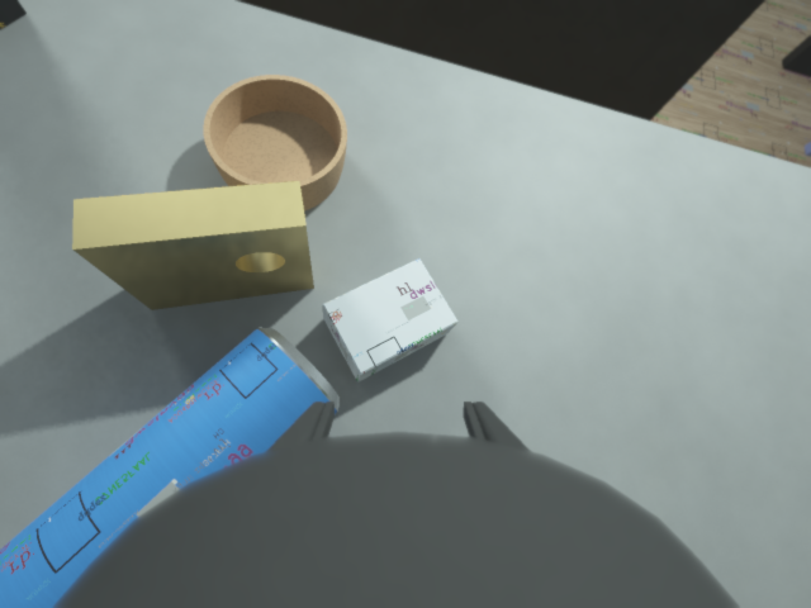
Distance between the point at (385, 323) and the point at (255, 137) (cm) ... 14.3
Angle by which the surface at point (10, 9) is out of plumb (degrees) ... 0
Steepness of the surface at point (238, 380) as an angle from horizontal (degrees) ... 19
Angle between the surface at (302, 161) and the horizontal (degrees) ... 0
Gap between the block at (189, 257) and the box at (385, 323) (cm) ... 1.8
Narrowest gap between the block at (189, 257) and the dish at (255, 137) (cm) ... 2.4
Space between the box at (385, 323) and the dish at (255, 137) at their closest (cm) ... 6.2
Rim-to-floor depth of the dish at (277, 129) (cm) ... 2.3
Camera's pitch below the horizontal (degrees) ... 69
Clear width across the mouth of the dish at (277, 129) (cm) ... 7.0
